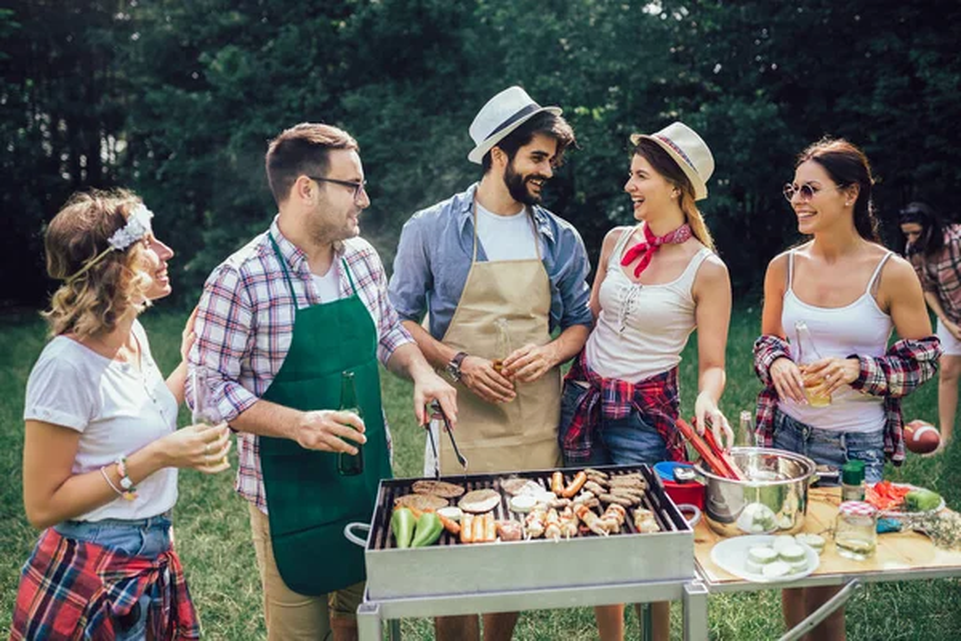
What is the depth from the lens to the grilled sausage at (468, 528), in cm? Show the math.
Edge pixels: (467, 513), (466, 543)
Actual size across the line of sight ≈ 8.5 cm
Size in the image = √((467 − 466)² + (543 − 513)²) = 30 px
Focal length ≈ 800 px
Depth = focal length × actual size ÷ size in the image = 800 × 8.5 ÷ 30 = 226.7 cm
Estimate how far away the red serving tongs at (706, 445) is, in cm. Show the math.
Edge pixels: (681, 418), (732, 479)
Actual size across the line of sight ≈ 25.0 cm
Size in the image = √((732 − 681)² + (479 − 418)²) = 80 px
Depth = focal length × actual size ÷ size in the image = 800 × 25.0 ÷ 80 = 250.0 cm
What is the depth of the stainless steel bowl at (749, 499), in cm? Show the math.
Edge pixels: (694, 468), (815, 468)
Actual size across the line of sight ≈ 36.0 cm
Size in the image = 815 − 694 = 121 px
Depth = focal length × actual size ÷ size in the image = 800 × 36.0 ÷ 121 = 238.0 cm
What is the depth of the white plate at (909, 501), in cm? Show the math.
Edge pixels: (864, 495), (944, 507)
Actual size across the line of sight ≈ 24.6 cm
Size in the image = √((944 − 864)² + (507 − 495)²) = 81 px
Depth = focal length × actual size ÷ size in the image = 800 × 24.6 ÷ 81 = 243.0 cm
